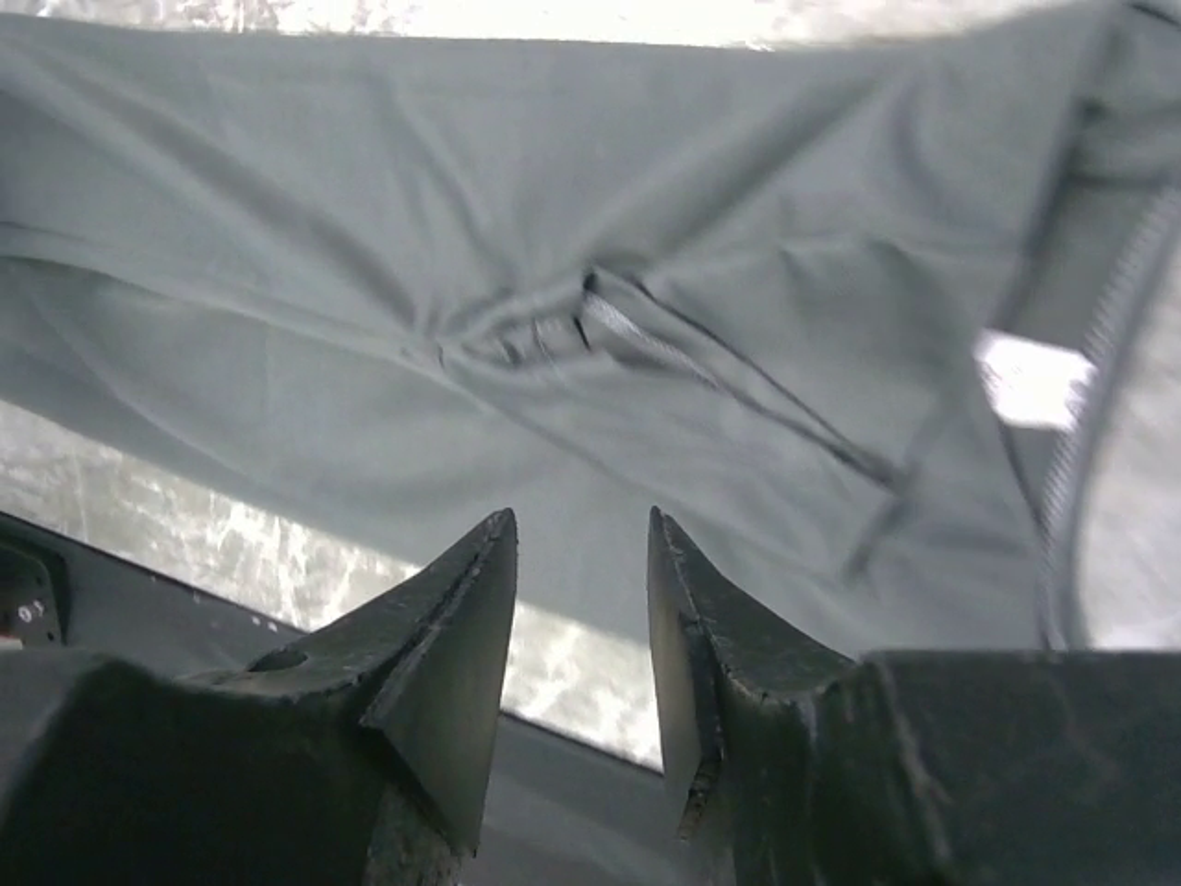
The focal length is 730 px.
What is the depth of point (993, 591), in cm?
23.0
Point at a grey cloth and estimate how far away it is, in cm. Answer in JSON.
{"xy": [395, 290], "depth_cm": 27.9}
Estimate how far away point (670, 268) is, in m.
0.237
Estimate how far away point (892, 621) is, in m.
0.245
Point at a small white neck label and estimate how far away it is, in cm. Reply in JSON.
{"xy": [1036, 383], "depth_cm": 20.7}
